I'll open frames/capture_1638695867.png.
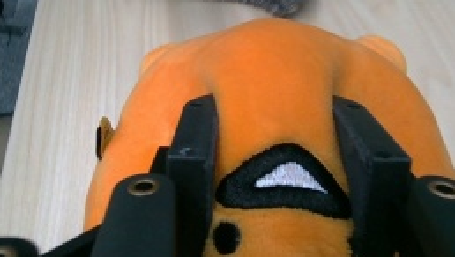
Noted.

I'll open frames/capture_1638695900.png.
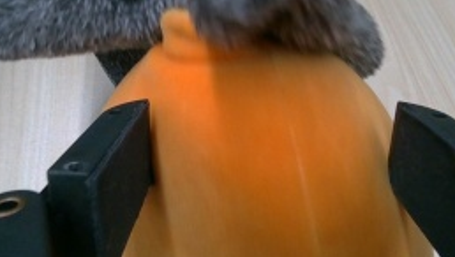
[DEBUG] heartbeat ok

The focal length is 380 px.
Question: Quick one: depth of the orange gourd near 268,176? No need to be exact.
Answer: 10 cm

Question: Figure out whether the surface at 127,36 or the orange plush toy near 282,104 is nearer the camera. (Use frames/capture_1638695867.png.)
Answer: the orange plush toy near 282,104

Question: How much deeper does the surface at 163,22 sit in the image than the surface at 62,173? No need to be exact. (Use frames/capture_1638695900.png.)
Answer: 4 cm

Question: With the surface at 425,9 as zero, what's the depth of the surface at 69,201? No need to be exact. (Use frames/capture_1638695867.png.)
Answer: -6 cm

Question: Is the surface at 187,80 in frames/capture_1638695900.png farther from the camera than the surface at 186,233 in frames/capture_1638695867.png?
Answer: yes

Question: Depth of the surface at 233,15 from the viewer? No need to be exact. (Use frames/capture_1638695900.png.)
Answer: 9 cm

